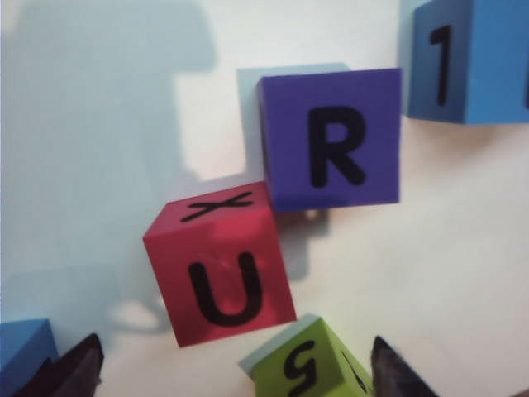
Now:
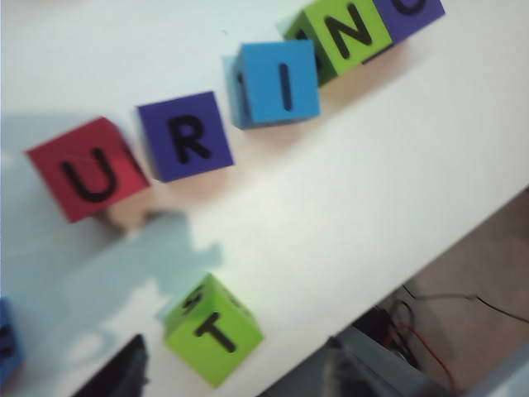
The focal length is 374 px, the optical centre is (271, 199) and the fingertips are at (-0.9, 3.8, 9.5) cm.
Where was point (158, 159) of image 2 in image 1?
[274, 173]
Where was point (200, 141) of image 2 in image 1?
[352, 154]
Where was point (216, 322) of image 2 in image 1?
out of view
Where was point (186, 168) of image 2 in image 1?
[319, 196]
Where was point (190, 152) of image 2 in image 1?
[331, 170]
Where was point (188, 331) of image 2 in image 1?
out of view
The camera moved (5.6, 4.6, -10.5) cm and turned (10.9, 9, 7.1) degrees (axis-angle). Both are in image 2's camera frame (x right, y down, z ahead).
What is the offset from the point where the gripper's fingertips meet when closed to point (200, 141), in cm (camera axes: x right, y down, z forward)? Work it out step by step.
Same point in image 1: (352, 154)
Lens distortion: small
Without the rotation = (352, 154) rotated by (-10.9, -9, -7.1) degrees = (290, 220)
Disparity in x = 290 − 200 = 90 px
Pixels from centre = 290 − 271 = 19 px
Depth = (focal length × move right − pixels from centre × move ahead) / disparity = (374 × 5.6 − 19 × (-10.5)) / 90 = (2094.4 − (-199.5)) / 90 = 2293.9 / 90 = 25.5 cm
Right of the camera = (x − centre x) × depth / focal length = (200 − 271) × 25.5 / 374 = -4.8 cm
Down from the camera = (y − centre y) × depth / focal length = (141 − 199) × 25.5 / 374 = -4.0 cm
From the fingertips = (right, down, depth) − fingertips = (-4.8, -4.0, 25.5) − (-0.9, 3.8, 9.5) = (-3.9, -7.8, 16.0) cm
Would the fingertips close on that exact spot? no
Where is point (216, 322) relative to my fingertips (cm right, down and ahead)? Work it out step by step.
Same point in image 1: out of view, so can't triangulate
Estimated depth ≈ 26.0 cm
Right of the camera = (x − centre x) × depth / focal length = (216 − 271) × 26.0 / 374 = -3.8 cm
Down from the camera = (y − centre y) × depth / focal length = (322 − 199) × 26.0 / 374 = 8.6 cm
From the fingertips = (right, down, depth) − fingertips = (-3.8, 8.6, 26.0) − (-0.9, 3.8, 9.5) = (-2.9, 4.8, 16.5) cm
Would the fingertips close on that exact spot? no
